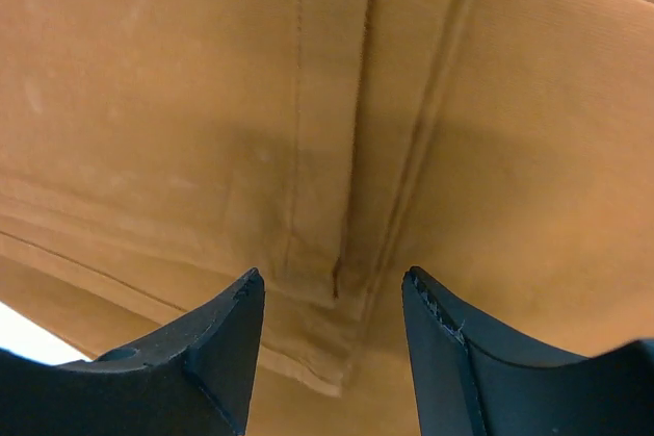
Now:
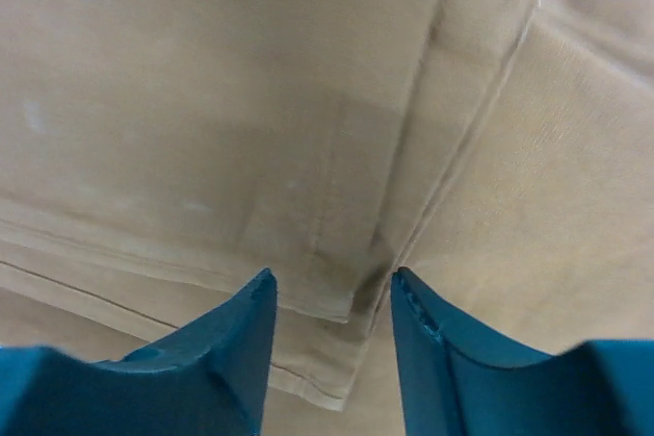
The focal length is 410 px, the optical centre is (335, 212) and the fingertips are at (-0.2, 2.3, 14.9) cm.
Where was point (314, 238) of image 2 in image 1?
[289, 215]
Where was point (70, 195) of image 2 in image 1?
[74, 175]
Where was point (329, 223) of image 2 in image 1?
[301, 198]
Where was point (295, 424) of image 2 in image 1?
[295, 407]
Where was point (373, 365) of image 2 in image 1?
[373, 351]
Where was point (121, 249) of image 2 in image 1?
[121, 227]
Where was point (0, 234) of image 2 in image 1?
[24, 215]
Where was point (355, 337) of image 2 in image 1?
[347, 321]
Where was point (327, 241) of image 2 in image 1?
[301, 218]
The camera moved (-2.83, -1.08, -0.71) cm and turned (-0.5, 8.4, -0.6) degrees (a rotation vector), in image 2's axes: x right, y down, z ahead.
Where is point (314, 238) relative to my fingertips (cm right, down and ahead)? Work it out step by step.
Same point in image 1: (289, 215)
Lens distortion: small
Corrected for the turn = (289, 215) rotated by (0.5, -8.4, 0.6) degrees = (227, 211)
Shift in x = 227 - 314 = -87 px
Pixels from centre = 227 - 335 = -108 px
Depth = (focal length * move right - pixels from centre * move ahead) / shift = (410 * (-2.83) - (-108) * (-0.71)) / (-87) = (-1160.3 - 76.68) / (-87) = -1236.98 / (-87) = 14.2 cm
Right of the camera = (x - centre x) * depth / focal length = (314 - 335) * 14.2 / 410 = -0.7 cm
Down from the camera = (y - centre y) * depth / focal length = (238 - 212) * 14.2 / 410 = 0.9 cm
From the fingertips = (right, down, depth) - fingertips = (-0.7, 0.9, 14.2) - (-0.2, 2.3, 14.9) = (-0.5, -1.4, -0.7) cm
Would the fingertips close on that exact spot? maybe
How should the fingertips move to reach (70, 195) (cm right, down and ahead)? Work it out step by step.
Same point in image 1: (74, 175)
Lens distortion: small
Corrected for the turn = (74, 175) rotated by (0.5, -8.4, 0.6) degrees = (-20, 163)
Shift in x = -20 - 70 = -90 px
Pixels from centre = -20 - 335 = -355 px
Depth = (focal length * move right - pixels from centre * move ahead) / shift = (410 * (-2.83) - (-355) * (-0.71)) / (-90) = (-1160.3 - 252.05) / (-90) = -1412.35 / (-90) = 15.7 cm
Right of the camera ~ -10.3 cm
Down from the camera ~ -0.7 cm
From the fingertips = (right, down, depth) - fingertips = (-10.3, -0.7, 15.7) - (-0.2, 2.3, 14.9) = (-10.1, -3.0, 0.8) cm
Would the fingertips close on that exact spot? no
